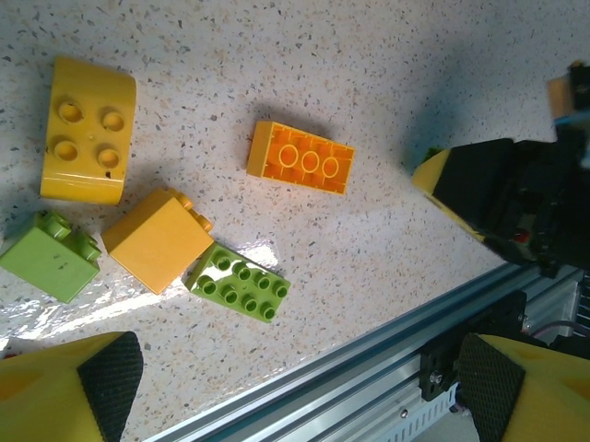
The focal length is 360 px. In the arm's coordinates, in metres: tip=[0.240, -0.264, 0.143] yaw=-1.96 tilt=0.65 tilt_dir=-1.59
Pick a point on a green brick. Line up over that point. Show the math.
Green brick: pixel (48, 255)
Spot straight below the gripper: (180, 249)
Offset right in the image: about -0.053 m
Offset up in the image: about 0.008 m
Image right, in the arm's axes = (cos(yaw), sin(yaw)) = (cos(-1.96), sin(-1.96)) = (-0.379, -0.925)
Image up, in the arm's axes = (-sin(yaw), cos(yaw)) = (0.925, -0.379)
Move = offset right * image right + offset up * image up = -0.053 * (-0.379, -0.925) + 0.008 * (0.925, -0.379) = (0.027, 0.046) m
Target = tip + move = (0.240, -0.264) + (0.027, 0.046) = (0.267, -0.218) m
Distance to move = sqrt(0.027^2 + 0.046^2) = 0.053 m
Lined up before moving (within 0.02 m)? 0.053 >= 0.02, so no
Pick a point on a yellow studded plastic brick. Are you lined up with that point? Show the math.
Yellow studded plastic brick: pixel (93, 97)
Spot straight below the gripper: (180, 249)
Offset right in the image: about -0.028 m
Offset up in the image: about 0.070 m
Image right, in the arm's axes = (cos(yaw), sin(yaw)) = (cos(-1.96), sin(-1.96)) = (-0.379, -0.925)
Image up, in the arm's axes = (-sin(yaw), cos(yaw)) = (0.925, -0.379)
Move = offset right * image right + offset up * image up = -0.028 * (-0.379, -0.925) + 0.070 * (0.925, -0.379) = (0.075, -0.001) m
Target = tip + move = (0.240, -0.264) + (0.075, -0.001) = (0.315, -0.265) m
Distance to move = sqrt(0.075^2 + (-0.001)^2) = 0.075 m
Lined up (within 0.02 m)? 0.075 >= 0.02, so no
